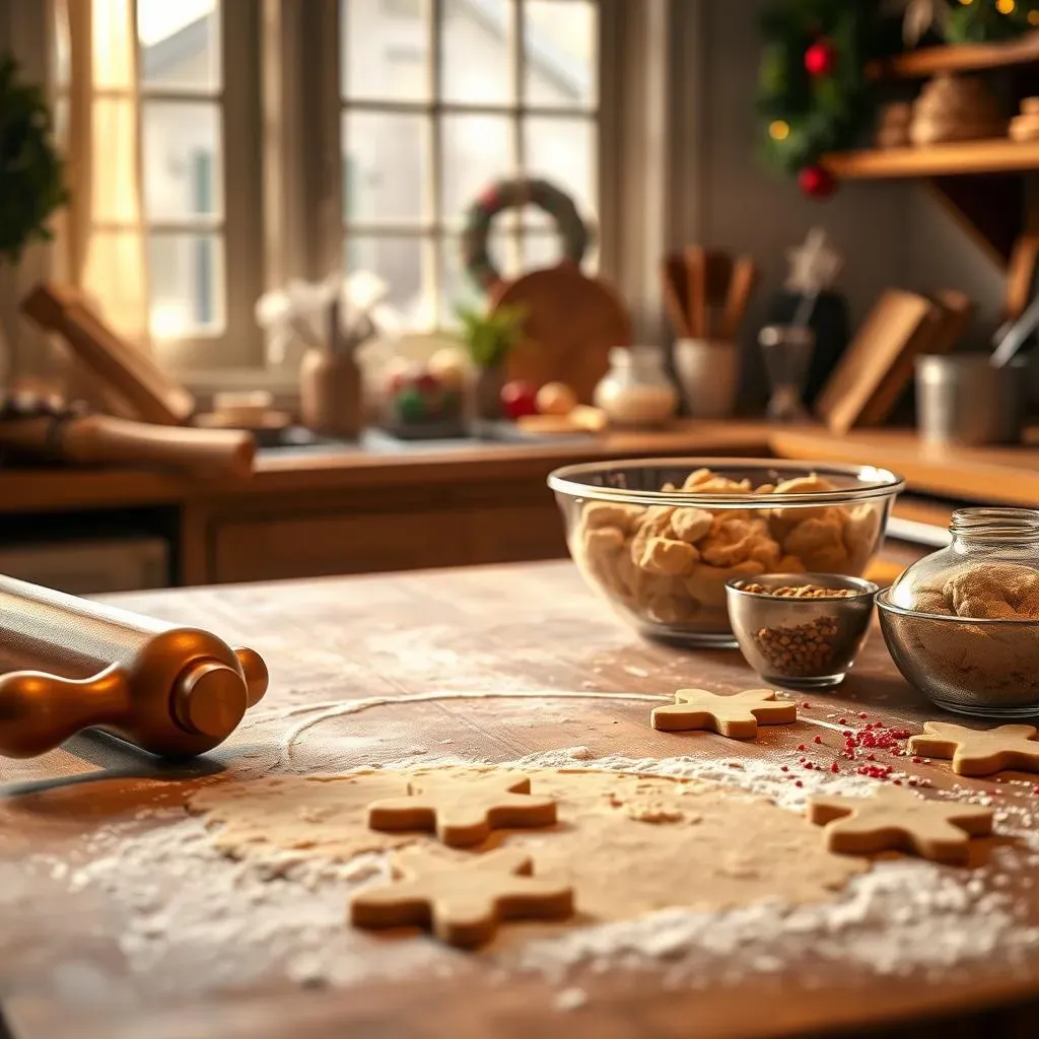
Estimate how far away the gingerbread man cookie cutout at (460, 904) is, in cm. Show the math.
Endpoints: (349, 900), (574, 900)
Real span ≈ 10.7 cm
Span in pixels = 574 - 349 = 225 px
Focal length ≈ 1580 px
Depth = focal length · real span / span in pixels = 1580 · 10.7 / 225 = 75.1 cm
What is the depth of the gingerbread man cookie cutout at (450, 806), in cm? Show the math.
Endpoints: (367, 821), (556, 805)
Real span ≈ 10.6 cm
Span in pixels = √((556 - 367)² + (821 - 805)²) = 190 px
Depth = focal length · real span / span in pixels = 1580 · 10.6 / 190 = 88.1 cm
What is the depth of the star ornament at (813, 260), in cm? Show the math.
Endpoints: (817, 227), (817, 294)
Real span ≈ 15.4 cm
Span in pixels = 294 - 227 = 67 px
Depth = focal length · real span / span in pixels = 1580 · 15.4 / 67 = 363.2 cm
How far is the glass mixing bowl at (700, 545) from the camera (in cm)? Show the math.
Endpoints: (546, 481), (901, 481)
Real span ≈ 29.6 cm
Span in pixels = 901 - 546 = 355 px
Depth = focal length · real span / span in pixels = 1580 · 29.6 / 355 = 131.7 cm
